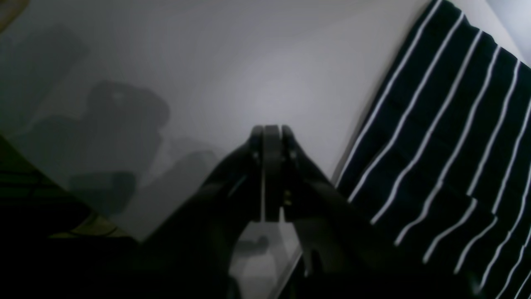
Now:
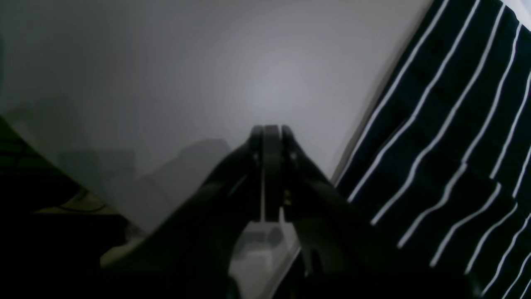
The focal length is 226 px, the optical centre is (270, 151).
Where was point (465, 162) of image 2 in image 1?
[441, 180]
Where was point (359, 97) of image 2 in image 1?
[343, 126]
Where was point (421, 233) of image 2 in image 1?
[405, 245]
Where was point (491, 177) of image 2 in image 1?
[468, 194]
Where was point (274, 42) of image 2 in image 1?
[268, 83]
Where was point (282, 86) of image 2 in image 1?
[276, 120]
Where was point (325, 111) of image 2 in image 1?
[314, 139]
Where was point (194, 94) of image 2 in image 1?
[202, 129]
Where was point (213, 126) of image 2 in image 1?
[219, 155]
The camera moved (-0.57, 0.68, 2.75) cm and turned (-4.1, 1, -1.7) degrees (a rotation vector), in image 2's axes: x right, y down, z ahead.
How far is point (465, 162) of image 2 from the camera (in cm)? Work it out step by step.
In image 1: (441, 180)
Lens distortion: small
Corrected for the turn = (441, 180) rotated by (4.1, -1, 1.7) degrees = (433, 168)
Disparity in x = 433 - 465 = -32 px
Pixels from centre = 433 - 270 = 163 px
Depth = (focal length * move right - pixels from centre * move ahead) / disparity = (226 * (-0.57) - 163 * 2.75) / (-32) = (-128.82 - 448.25) / (-32) = -577.07 / (-32) = 18.0 cm
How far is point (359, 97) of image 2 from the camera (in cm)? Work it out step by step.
In image 1: (343, 126)
Lens distortion: small
Corrected for the turn = (343, 126) rotated by (4.1, -1, 1.7) degrees = (340, 112)
Disparity in x = 340 - 359 = -19 px
Pixels from centre = 340 - 270 = 70 px
Depth = (focal length * move right - pixels from centre * move ahead) / disparity = (226 * (-0.57) - 70 * 2.75) / (-19) = (-128.82 - 192.5) / (-19) = -321.32 / (-19) = 16.9 cm
